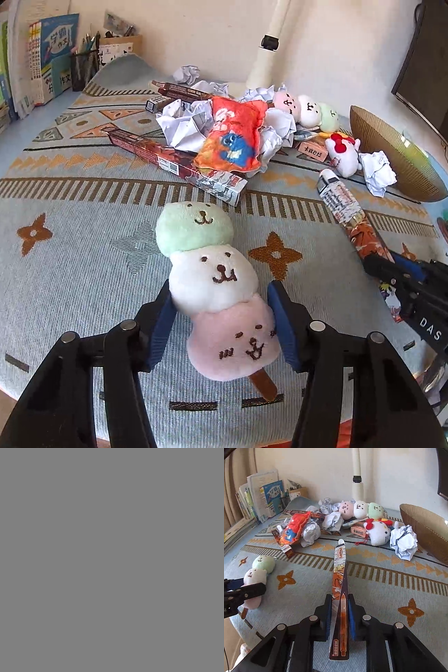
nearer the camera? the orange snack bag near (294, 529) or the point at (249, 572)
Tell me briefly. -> Looks like the point at (249, 572).
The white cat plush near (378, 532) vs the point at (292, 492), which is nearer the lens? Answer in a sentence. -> The white cat plush near (378, 532) is nearer.
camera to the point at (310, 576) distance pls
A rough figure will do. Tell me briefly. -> 16 cm, roughly.
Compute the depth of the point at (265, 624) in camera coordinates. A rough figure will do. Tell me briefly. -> About 11 cm from the camera.
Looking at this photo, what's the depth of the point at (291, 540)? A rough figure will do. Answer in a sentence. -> The depth is 20 cm.
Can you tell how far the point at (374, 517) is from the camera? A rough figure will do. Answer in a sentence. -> The depth is 23 cm.
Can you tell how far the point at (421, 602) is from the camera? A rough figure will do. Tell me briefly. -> 11 cm, roughly.
